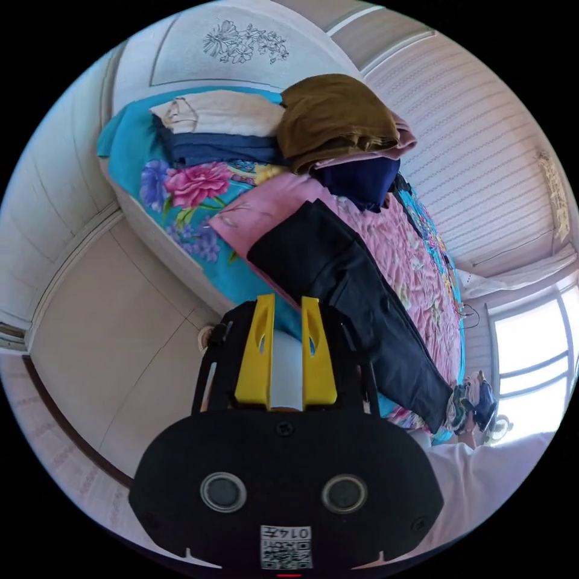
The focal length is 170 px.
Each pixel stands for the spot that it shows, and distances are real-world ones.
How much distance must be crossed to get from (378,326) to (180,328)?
0.79 m

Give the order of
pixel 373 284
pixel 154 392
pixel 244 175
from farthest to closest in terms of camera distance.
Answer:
pixel 154 392, pixel 373 284, pixel 244 175

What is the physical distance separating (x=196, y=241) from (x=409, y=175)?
231.6 centimetres

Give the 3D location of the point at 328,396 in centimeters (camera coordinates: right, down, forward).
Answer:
(1.5, 4.1, 6.1)

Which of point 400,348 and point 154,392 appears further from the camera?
point 154,392

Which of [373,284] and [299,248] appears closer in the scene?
[299,248]

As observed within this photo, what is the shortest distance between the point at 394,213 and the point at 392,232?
0.17m

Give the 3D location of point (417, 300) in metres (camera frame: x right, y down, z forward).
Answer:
(0.468, 0.020, 0.537)

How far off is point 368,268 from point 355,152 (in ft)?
0.83

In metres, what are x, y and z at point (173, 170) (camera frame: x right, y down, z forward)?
(-0.227, -0.237, 0.224)

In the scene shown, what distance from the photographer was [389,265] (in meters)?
0.45

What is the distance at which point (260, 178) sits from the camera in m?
0.30

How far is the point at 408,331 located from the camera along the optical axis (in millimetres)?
406

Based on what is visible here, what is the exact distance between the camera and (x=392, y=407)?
16.03 inches

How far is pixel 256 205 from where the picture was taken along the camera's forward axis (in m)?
0.27

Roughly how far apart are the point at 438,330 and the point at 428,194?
72.35 inches

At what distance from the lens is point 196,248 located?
273 mm

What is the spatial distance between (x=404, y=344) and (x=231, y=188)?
54.1 cm

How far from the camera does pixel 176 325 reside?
26.58 inches

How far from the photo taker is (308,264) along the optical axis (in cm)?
28.7

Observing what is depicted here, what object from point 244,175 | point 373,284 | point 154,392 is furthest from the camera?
point 154,392

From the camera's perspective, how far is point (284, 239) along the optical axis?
0.28 m

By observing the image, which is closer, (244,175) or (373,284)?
(244,175)
